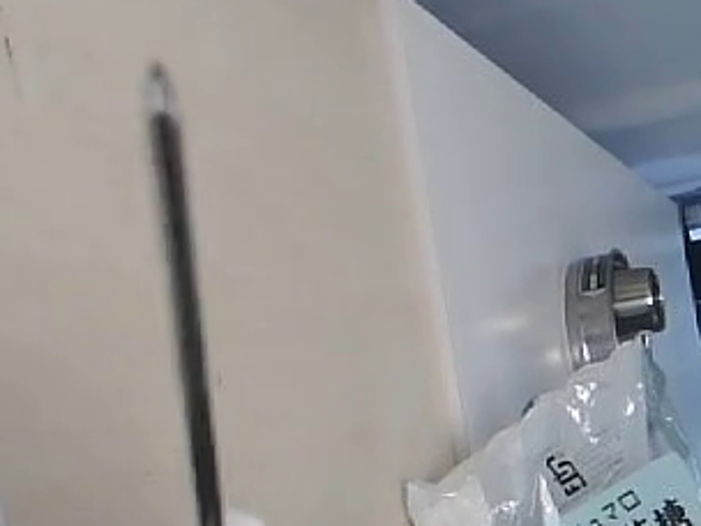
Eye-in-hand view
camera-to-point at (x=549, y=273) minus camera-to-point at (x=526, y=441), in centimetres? Estimated 44.2cm.
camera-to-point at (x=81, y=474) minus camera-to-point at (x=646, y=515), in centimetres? Estimated -35.6cm.
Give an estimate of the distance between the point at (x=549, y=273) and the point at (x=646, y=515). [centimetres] Around 45.7cm.
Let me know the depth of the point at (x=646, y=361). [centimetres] That's 82.9cm.
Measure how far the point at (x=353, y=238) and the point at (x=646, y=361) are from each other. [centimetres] About 23.9cm apart.
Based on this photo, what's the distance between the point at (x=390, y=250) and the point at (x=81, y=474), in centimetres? ~41.0cm
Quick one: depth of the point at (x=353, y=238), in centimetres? Roughly 74.6cm.
